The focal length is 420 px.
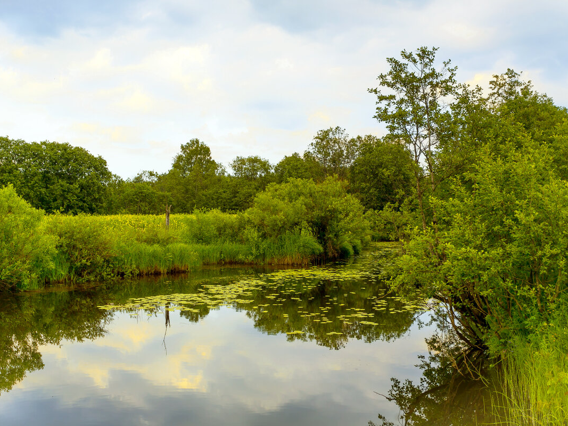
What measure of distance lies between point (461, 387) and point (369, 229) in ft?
67.0

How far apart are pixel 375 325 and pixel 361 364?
262cm

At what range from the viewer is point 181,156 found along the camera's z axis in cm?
7412

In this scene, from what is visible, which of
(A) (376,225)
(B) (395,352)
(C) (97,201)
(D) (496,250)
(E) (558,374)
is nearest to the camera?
(E) (558,374)

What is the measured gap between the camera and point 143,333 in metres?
9.33

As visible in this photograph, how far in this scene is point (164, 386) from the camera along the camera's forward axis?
21.0 ft

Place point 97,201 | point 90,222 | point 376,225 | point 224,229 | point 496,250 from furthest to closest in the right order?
point 97,201, point 224,229, point 90,222, point 376,225, point 496,250

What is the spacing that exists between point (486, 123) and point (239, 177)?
58859 mm

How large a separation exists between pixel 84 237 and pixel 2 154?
126 ft

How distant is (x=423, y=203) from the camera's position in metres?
9.22

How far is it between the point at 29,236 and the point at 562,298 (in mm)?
13180

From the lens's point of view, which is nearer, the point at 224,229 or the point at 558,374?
the point at 558,374

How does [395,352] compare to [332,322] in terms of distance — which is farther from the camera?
[332,322]

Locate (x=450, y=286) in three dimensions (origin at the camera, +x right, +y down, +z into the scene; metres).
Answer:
(2.51, 1.11, 6.45)

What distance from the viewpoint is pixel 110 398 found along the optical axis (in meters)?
6.00

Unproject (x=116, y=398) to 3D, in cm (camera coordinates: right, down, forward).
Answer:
(-242, 267, 600)

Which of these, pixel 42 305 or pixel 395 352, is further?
pixel 42 305

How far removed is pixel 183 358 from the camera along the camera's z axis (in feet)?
25.4

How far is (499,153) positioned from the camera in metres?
8.85

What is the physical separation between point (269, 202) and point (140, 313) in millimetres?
12606

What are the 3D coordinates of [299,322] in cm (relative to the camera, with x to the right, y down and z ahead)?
(37, 268, 1027)

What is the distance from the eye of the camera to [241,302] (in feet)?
40.9

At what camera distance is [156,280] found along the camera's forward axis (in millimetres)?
16699
